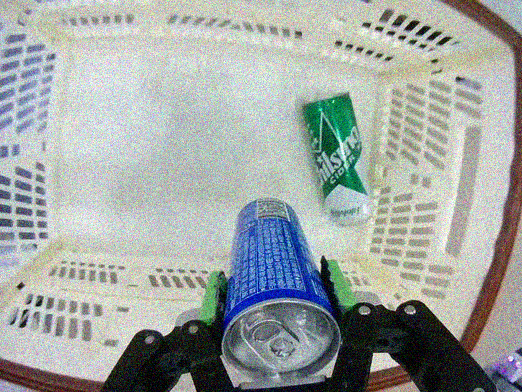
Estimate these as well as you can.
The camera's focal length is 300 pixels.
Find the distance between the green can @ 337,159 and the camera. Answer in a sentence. From the lens, the green can @ 337,159 is about 0.277m away.
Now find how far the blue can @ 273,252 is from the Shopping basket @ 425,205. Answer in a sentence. Taking depth into account, the Shopping basket @ 425,205 and the blue can @ 273,252 are 0.174m apart.
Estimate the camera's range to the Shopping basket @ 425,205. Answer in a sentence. The camera sees the Shopping basket @ 425,205 at a depth of 0.243m.
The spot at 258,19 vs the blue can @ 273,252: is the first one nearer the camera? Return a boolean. false
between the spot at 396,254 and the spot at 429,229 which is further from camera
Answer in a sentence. Of the spot at 396,254 and the spot at 429,229, the more remote from the camera is the spot at 396,254.
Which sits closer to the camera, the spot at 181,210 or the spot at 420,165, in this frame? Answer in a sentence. For the spot at 181,210 versus the spot at 420,165, closer to the camera is the spot at 420,165.
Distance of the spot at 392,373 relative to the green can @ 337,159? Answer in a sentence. Going straight from the green can @ 337,159 to the spot at 392,373 covers 0.195m.
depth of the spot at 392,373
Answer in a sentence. The image puts the spot at 392,373 at a depth of 0.156m.
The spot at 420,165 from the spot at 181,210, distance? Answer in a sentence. From the spot at 420,165 to the spot at 181,210 it is 0.247m.
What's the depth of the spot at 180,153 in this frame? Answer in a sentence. The spot at 180,153 appears at a camera distance of 0.294m.
